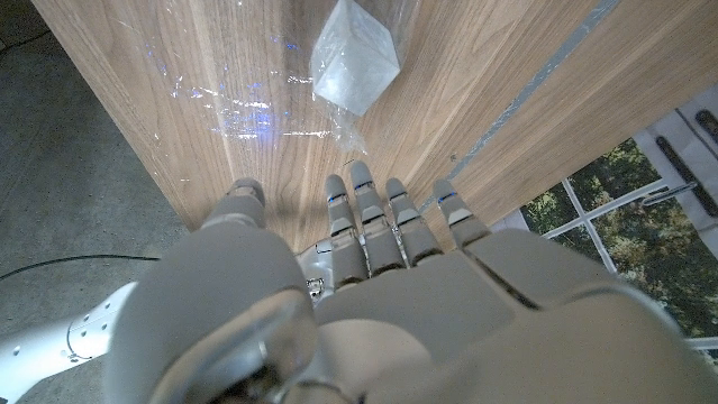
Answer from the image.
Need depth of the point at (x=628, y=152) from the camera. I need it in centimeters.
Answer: Roughly 42.7 cm.
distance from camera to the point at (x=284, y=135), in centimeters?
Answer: Roughly 32.1 cm.
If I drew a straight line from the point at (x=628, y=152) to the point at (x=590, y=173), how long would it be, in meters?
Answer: Roughly 0.059 m.
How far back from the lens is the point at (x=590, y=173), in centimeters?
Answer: Roughly 47.7 cm.
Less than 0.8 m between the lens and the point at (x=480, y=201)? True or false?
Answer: True.
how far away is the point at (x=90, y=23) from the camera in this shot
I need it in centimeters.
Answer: Roughly 19.7 cm.
